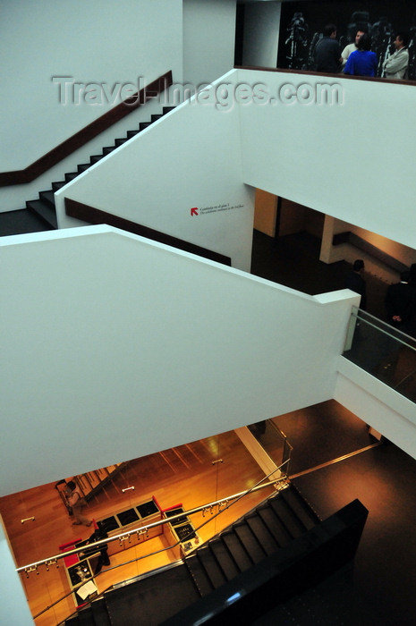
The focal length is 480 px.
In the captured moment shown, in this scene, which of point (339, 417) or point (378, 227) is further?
point (339, 417)

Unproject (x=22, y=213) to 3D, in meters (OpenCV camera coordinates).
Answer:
(-2.96, -1.59, 7.63)

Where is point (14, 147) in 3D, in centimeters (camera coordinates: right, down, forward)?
(-303, -260, 749)

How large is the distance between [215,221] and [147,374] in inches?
160

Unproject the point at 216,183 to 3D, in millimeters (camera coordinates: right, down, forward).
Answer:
(133, -2142, 7910)

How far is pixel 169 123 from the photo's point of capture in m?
6.98

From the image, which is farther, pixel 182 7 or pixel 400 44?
pixel 182 7

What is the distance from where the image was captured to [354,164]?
20.1ft

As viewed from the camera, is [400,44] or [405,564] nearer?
[400,44]

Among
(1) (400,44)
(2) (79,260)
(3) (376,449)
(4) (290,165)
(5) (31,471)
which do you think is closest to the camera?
(2) (79,260)

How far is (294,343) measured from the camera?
5828 millimetres

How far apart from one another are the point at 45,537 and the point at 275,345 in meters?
6.68

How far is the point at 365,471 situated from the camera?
9.07 meters

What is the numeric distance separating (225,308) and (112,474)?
6.27 meters

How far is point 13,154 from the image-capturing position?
7512mm

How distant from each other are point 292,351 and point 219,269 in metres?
1.68

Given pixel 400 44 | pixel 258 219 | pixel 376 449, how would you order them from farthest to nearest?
pixel 258 219 > pixel 376 449 > pixel 400 44

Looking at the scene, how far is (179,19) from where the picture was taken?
815 cm

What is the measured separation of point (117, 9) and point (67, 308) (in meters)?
5.83

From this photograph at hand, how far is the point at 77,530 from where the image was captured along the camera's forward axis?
9.46 meters

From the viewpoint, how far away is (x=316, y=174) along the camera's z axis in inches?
265

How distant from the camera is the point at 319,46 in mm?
6672

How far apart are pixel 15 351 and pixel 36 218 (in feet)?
12.3
